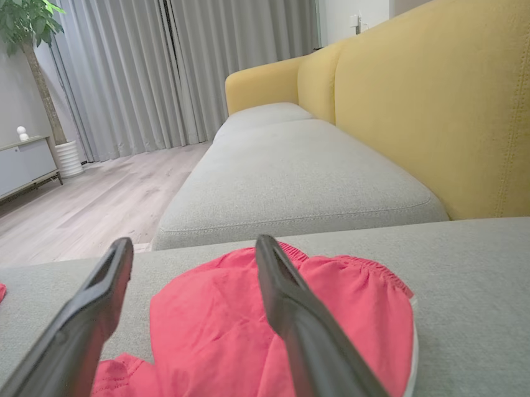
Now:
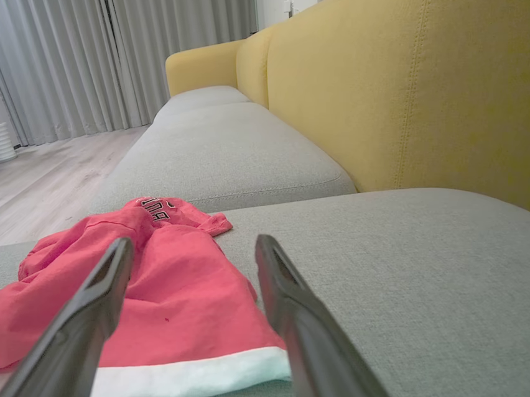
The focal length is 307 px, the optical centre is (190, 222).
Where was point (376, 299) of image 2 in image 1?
[504, 345]
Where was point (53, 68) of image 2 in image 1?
[118, 90]
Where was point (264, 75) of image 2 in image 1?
[330, 91]
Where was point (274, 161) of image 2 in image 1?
[353, 182]
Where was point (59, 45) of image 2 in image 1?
[125, 68]
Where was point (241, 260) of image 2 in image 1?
hidden
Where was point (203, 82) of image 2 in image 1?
[262, 100]
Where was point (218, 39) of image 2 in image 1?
[278, 57]
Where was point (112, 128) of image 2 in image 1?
[171, 146]
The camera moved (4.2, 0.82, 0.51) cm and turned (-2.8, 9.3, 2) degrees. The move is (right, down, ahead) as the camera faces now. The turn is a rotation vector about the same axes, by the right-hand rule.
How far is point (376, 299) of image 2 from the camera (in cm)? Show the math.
Match in image 1: (504, 345)
Lens distortion: too large to triangulate
Depth by eye ≈ 23.5 cm
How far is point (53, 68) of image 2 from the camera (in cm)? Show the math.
Match in image 1: (118, 90)
Lens distortion: small
With the camera's turn undone = (118, 90) rotated by (2.8, -9.3, -2) degrees = (55, 68)
Disparity in x = 55 − 53 = 2 px, too small to triangulate
Depth by eye ≈ 336.9 cm
